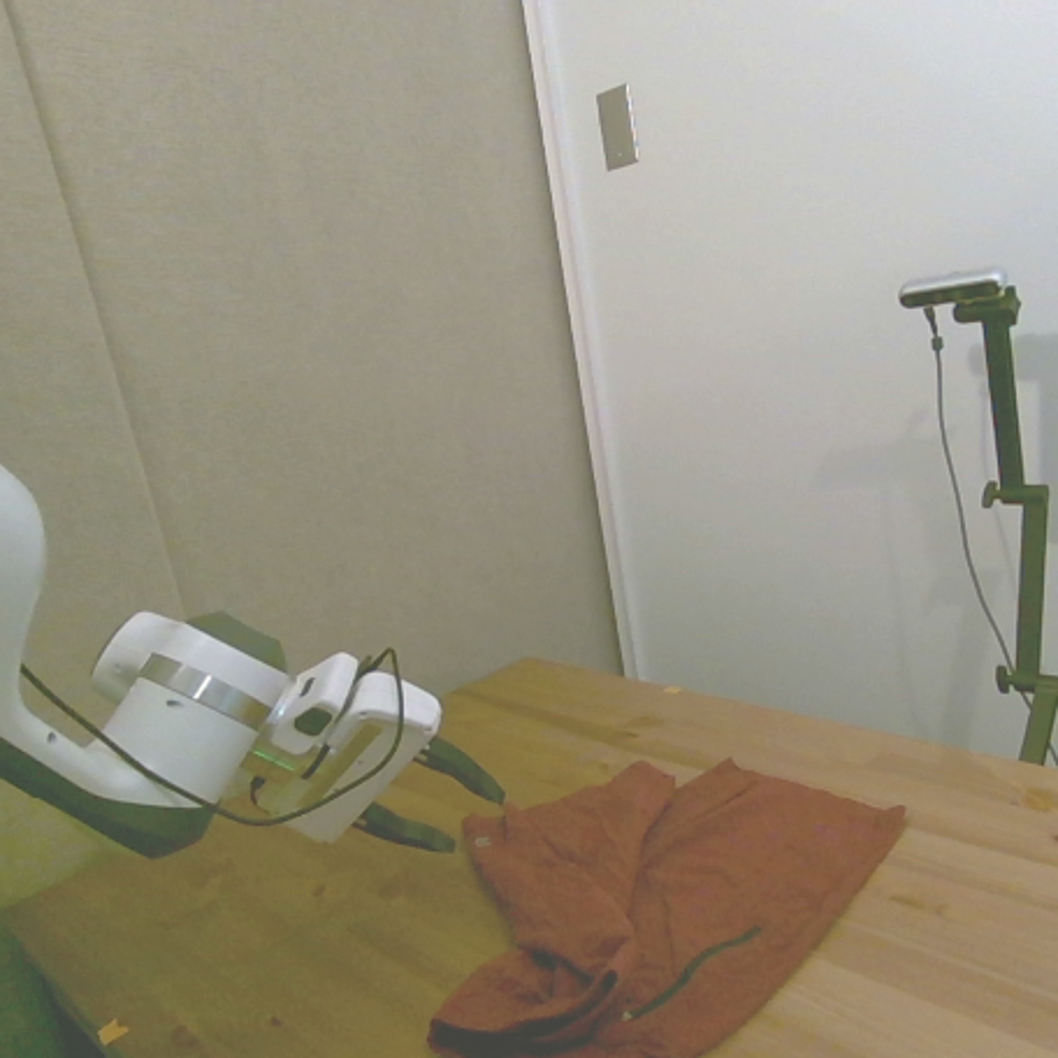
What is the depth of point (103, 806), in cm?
60.5
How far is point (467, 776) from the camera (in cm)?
83.2
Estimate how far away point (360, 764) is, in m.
0.804
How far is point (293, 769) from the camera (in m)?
0.771
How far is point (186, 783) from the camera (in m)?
0.644
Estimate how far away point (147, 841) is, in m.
0.629
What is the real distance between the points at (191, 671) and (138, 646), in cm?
7.9
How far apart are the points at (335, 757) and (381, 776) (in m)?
0.044
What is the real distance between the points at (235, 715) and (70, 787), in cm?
11.2
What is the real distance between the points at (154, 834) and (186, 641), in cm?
13.5
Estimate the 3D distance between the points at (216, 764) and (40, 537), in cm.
21.5
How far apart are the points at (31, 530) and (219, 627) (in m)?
0.176
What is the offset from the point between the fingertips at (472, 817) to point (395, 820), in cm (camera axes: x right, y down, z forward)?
-7.1, -0.1, -1.0
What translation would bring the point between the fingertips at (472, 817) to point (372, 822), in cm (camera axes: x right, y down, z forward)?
-9.1, -0.1, -1.7
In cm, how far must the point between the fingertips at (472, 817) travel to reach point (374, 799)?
9.4
